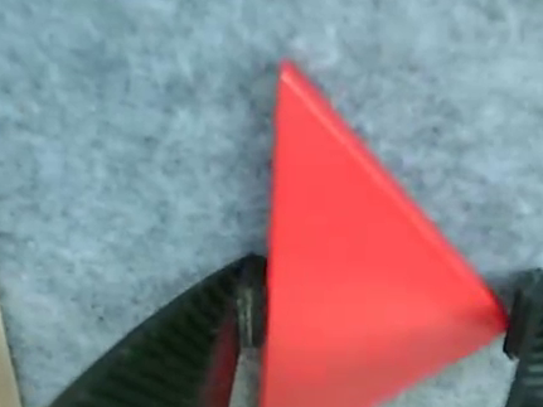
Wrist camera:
**Question:** Would you say pixel (203,119) lies more than 19 centimeters from where the camera is? Write 1 for yes and 0 for no.
**Answer:** 0

**Question:** So how far is pixel (319,166) from pixel (164,23) (centimetres)? Answer in a sentence.
**Answer:** That's roughly 3.5 centimeters.

**Question:** In three-dimensional space, how far apart are pixel (396,197) and pixel (253,397) (centimetres)? Tell me briefly.
**Answer:** approx 6.3 centimeters

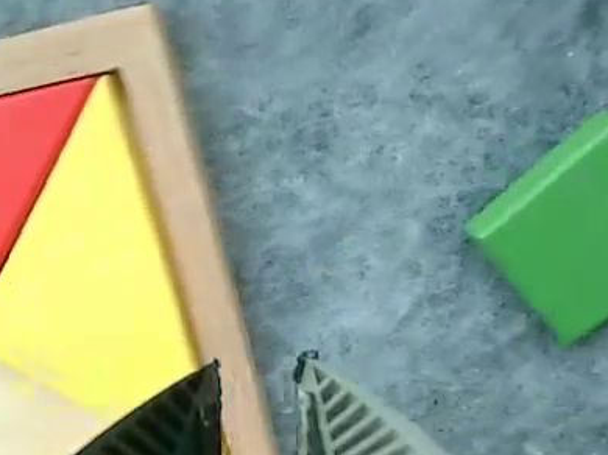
**Question:** Would you say pixel (370,307) lies more than 9.1 centimeters from where the camera is? Write 1 for yes and 0 for no.
**Answer:** 1

**Question:** So how far is pixel (370,307) from pixel (368,348) (centimetres)? Answer in a sentence.
**Answer:** That's roughly 1.0 centimeters.

**Question:** In three-dimensional space, how far apart are pixel (560,209) and pixel (463,144) (centimetres)? Tell me briefly.
**Answer:** approx 2.3 centimeters

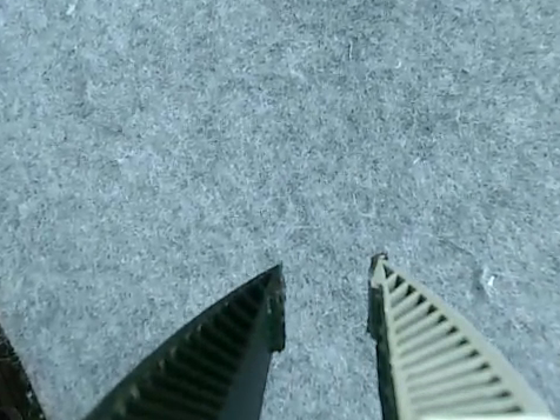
**Question:** Would you say pixel (547,250) lies more than 6.6 centimeters from where the camera is? Write 1 for yes and 0 for no.
**Answer:** 1

**Question:** So how far is pixel (127,212) from pixel (145,188) (centimetres)? Answer in a sentence.
**Answer:** That's roughly 1.0 centimeters.

**Question:** In three-dimensional space, how far apart are pixel (451,26) and pixel (293,51) (centimetres)? Tell me briefly.
**Answer:** approx 5.6 centimeters

